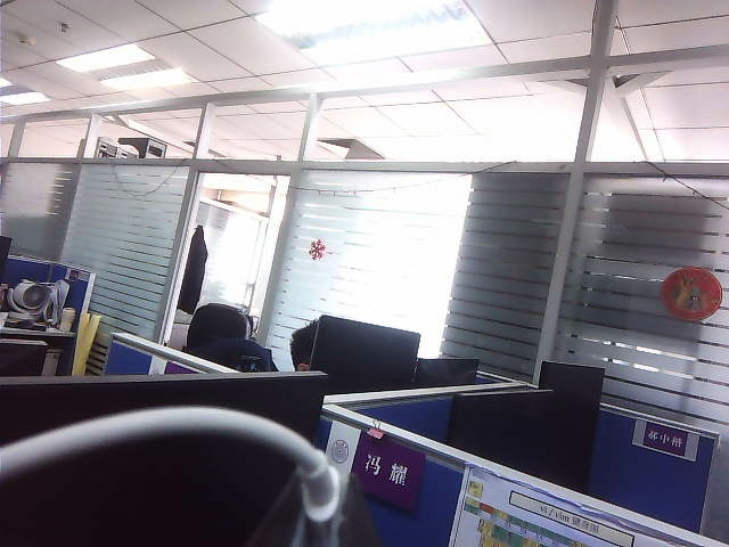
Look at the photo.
The estimated depth of the spot at (452, 319) from the camera is 205 centimeters.
How much farther the spot at (67, 187) is than the spot at (386, 460) from the camera: 316 centimeters.
The distance between the lens and the office ceiling at (342, 67) is 294 centimeters.
The spot at (459, 370) lies at a distance from the office ceiling at (342, 67) of about 199 centimeters.
